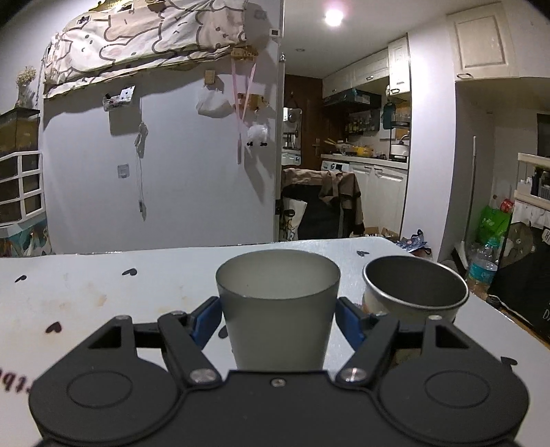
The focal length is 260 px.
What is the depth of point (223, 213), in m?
1.083
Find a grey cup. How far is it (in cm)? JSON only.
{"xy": [278, 309], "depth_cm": 10.9}
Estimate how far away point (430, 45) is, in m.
1.111
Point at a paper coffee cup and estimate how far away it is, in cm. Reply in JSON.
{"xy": [414, 292], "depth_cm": 19.8}
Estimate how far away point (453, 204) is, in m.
1.304
